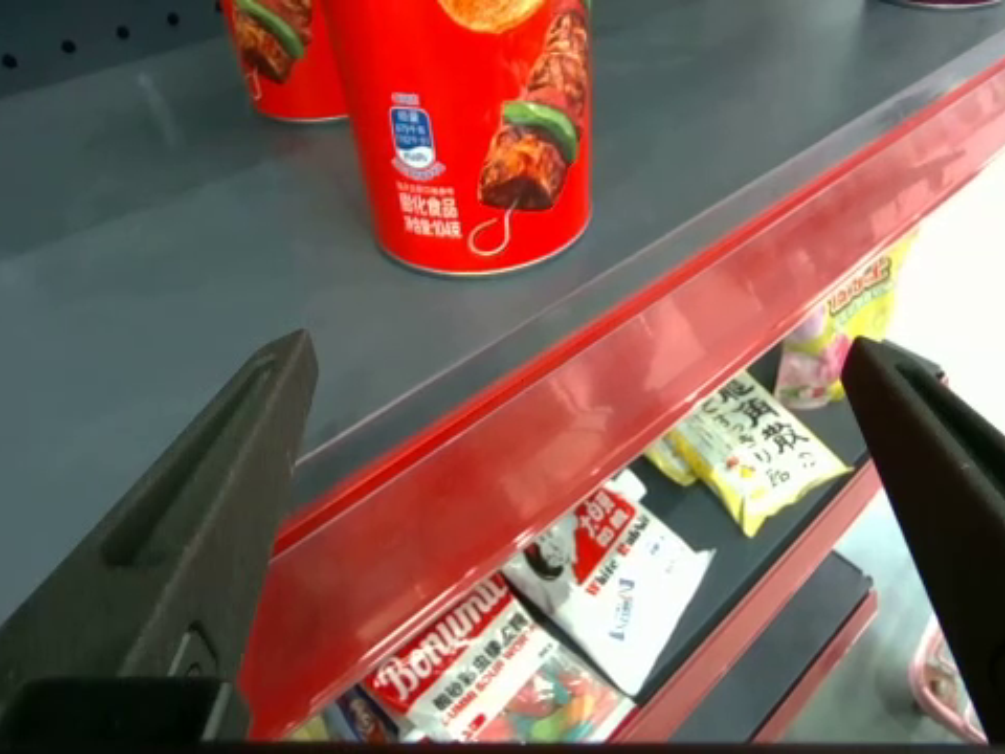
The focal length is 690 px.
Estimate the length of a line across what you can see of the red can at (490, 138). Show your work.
True span ≈ 6.2 cm
Endpoints: (354, 138), (589, 138)
Span in pixels = 589 - 354 = 235 px
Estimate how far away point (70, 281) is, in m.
0.206
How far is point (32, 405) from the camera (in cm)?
16.8
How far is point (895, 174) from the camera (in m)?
0.259
